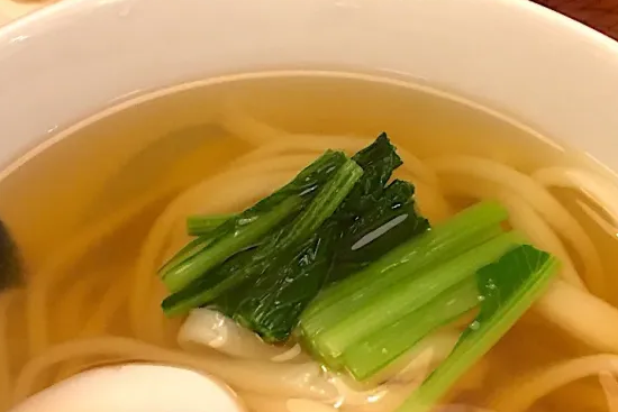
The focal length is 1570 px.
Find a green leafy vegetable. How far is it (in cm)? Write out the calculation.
Pixel: (296, 241)
Opposite edges: (163, 310), (405, 181)
Span in pixels = sqrt((405 - 163)^2 + (310 - 181)^2) = 274 px
Real span ≈ 5.1 cm
Distance from the camera = focal length * real span / span in pixels = 1570 * 5.1 / 274 = 29.2 cm
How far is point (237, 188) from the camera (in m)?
0.305
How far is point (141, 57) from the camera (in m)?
0.285
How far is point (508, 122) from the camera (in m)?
0.289
